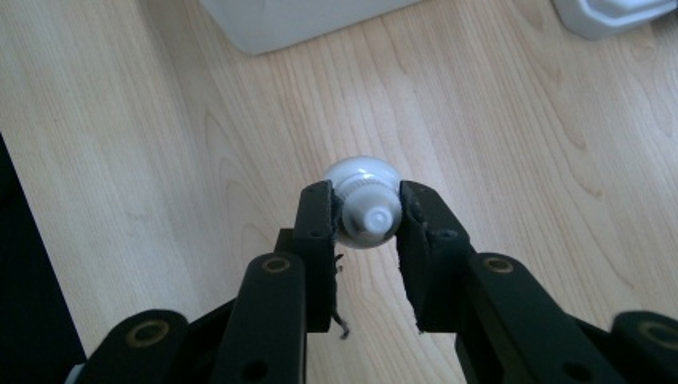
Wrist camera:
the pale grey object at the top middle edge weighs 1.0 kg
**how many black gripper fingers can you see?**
there are two black gripper fingers.

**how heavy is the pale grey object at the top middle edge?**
it weighs 1.0 kg.

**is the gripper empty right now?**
no, it's not empty

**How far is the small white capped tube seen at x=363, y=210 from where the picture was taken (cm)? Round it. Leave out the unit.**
9

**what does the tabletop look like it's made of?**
light wood or wood laminate

